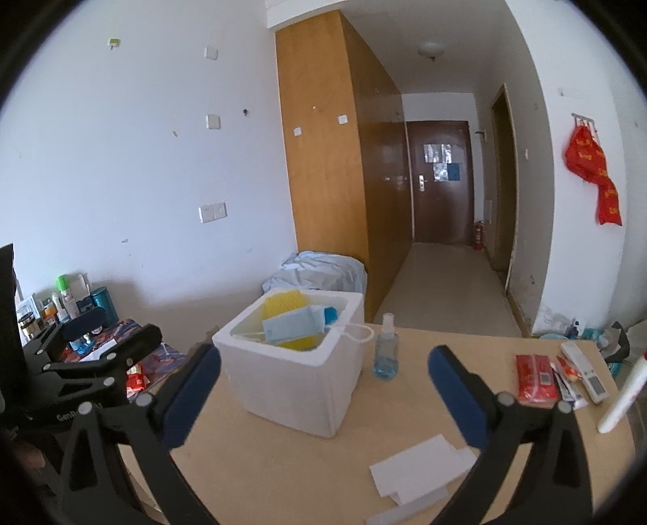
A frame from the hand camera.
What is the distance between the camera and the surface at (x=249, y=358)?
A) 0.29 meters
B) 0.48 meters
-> A) 0.29 meters
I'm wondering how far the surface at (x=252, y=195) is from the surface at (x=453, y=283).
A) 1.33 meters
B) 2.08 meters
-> B) 2.08 meters
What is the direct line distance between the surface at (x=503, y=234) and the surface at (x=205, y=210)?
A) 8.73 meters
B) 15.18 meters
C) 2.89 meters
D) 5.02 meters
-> C) 2.89 meters
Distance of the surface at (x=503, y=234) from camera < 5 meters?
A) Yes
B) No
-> A) Yes
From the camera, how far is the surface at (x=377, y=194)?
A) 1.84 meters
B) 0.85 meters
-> A) 1.84 meters
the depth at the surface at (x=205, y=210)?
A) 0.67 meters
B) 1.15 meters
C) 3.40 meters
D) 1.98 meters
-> B) 1.15 meters
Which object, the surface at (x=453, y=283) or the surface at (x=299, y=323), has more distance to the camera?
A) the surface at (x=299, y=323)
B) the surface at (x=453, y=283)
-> B) the surface at (x=453, y=283)
